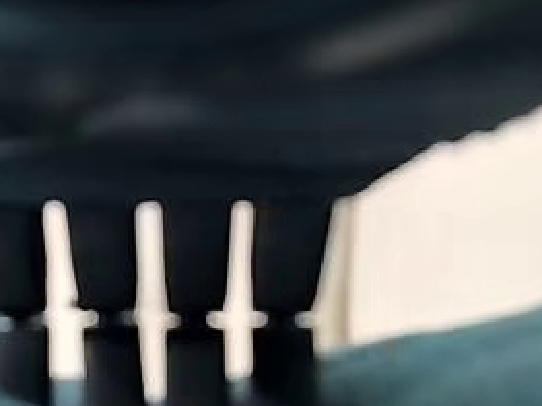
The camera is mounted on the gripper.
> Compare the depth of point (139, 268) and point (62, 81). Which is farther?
point (139, 268)
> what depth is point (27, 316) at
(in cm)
12.3 centimetres
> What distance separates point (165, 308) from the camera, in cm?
12.7 centimetres
